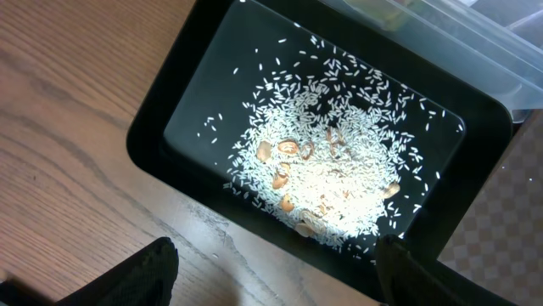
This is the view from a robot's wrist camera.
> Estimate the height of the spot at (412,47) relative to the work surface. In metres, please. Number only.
0.036
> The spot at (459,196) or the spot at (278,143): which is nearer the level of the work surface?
spot at (278,143)
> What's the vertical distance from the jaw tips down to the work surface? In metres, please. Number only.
0.167
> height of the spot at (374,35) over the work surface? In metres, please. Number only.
0.033
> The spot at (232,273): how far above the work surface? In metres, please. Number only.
0.000
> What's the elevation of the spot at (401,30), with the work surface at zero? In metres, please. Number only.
0.040
